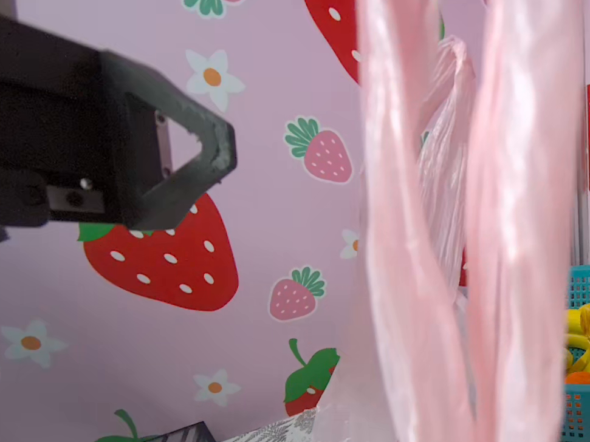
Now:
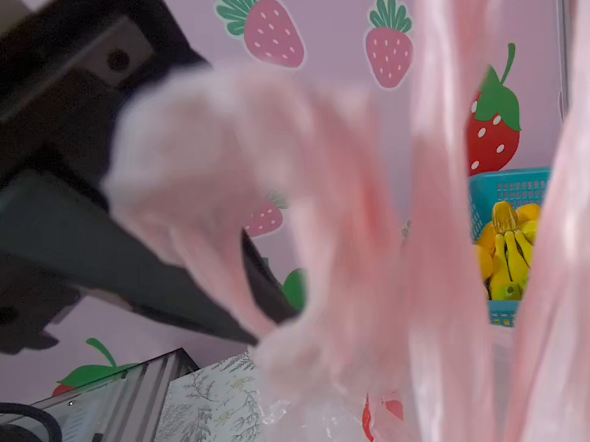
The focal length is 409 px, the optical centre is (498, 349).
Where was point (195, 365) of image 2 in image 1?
[213, 439]
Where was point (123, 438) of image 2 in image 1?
out of view
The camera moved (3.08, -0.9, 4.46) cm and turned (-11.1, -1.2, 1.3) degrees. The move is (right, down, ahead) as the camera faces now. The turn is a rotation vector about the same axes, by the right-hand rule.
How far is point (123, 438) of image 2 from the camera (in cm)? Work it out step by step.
Same point in image 1: out of view, so can't triangulate
Depth by eye: about 52.1 cm
